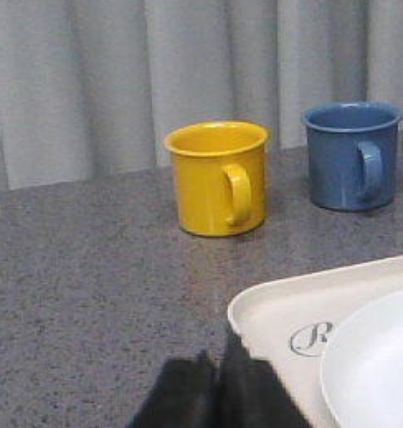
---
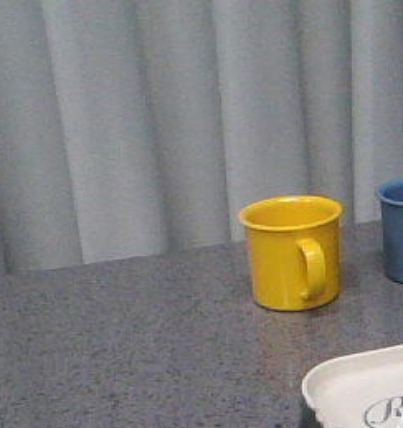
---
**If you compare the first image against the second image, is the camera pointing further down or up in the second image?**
up

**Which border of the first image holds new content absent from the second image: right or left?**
right

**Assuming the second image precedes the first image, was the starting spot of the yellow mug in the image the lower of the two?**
yes

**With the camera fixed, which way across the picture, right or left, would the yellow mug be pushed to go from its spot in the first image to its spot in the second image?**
right

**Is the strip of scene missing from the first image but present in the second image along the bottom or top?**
top

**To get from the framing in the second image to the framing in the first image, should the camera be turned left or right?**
right

